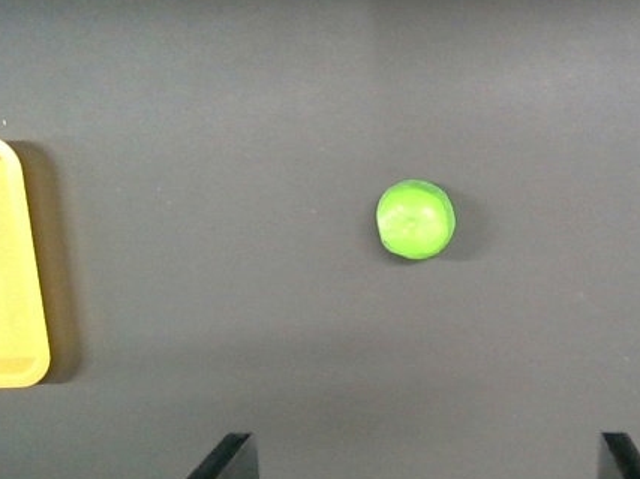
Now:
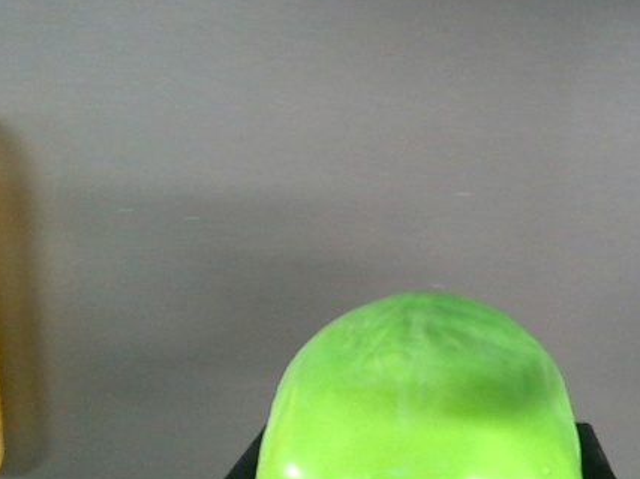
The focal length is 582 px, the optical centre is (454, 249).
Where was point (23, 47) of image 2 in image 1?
[51, 100]
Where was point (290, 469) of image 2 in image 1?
moved
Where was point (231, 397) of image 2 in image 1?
[191, 306]
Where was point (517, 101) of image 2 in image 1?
[338, 92]
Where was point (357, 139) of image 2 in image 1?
[247, 128]
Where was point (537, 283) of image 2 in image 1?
[370, 204]
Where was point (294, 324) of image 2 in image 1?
[224, 250]
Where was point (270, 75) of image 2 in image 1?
[192, 97]
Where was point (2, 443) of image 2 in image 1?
[50, 356]
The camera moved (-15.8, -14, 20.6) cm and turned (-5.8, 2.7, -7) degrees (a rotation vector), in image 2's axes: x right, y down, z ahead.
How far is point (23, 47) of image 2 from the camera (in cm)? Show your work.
Same point in image 1: (51, 100)
Lens distortion: too large to triangulate
Depth ≈ 34.5 cm
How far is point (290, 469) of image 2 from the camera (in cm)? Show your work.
Same point in image 1: it moved, so can't triangulate
Depth ≈ 10.0 cm
